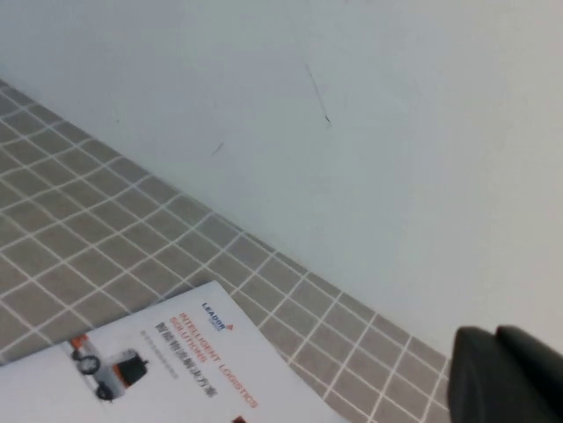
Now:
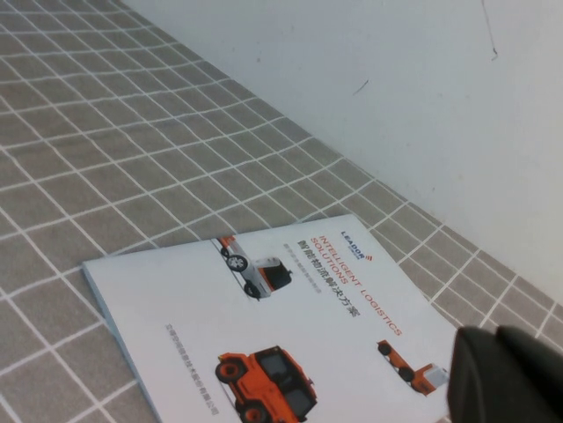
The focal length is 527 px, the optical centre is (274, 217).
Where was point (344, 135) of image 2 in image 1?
[211, 191]
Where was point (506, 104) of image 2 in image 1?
[346, 167]
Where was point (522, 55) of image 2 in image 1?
[354, 125]
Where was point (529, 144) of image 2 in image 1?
[369, 201]
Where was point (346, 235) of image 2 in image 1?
[207, 307]
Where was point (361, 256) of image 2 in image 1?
[222, 327]
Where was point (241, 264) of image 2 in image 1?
[94, 365]
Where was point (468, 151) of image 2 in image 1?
[320, 207]
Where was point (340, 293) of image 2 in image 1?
[198, 373]
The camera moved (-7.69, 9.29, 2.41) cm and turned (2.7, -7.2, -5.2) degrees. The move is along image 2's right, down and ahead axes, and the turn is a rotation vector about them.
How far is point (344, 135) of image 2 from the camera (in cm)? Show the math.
Match in image 1: (211, 191)
Lens distortion: small
With the camera's turn undone = (211, 191) rotated by (-2.7, 7.2, 5.2) degrees = (279, 213)
Parallax in y = 213 − 135 = 78 px
Pixels from centre = 213 − 217 = -4 px
Depth = (focal length × move down − pixels from centre × move ahead) / parallax = (527 × 9.29 − (-4) × 2.41) / 78 = (4895.83 − (-9.64)) / 78 = 4905.47 / 78 = 62.9 cm
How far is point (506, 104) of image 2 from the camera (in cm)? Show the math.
Match in image 1: (346, 167)
Lens distortion: small
With the camera's turn undone = (346, 167) rotated by (-2.7, 7.2, 5.2) degrees = (418, 201)
Parallax in y = 201 − 104 = 97 px
Pixels from centre = 201 − 217 = -16 px
Depth = (focal length × move down − pixels from centre × move ahead) / parallax = (527 × 9.29 − (-16) × 2.41) / 97 = (4895.83 − (-38.56)) / 97 = 4934.39 / 97 = 50.9 cm
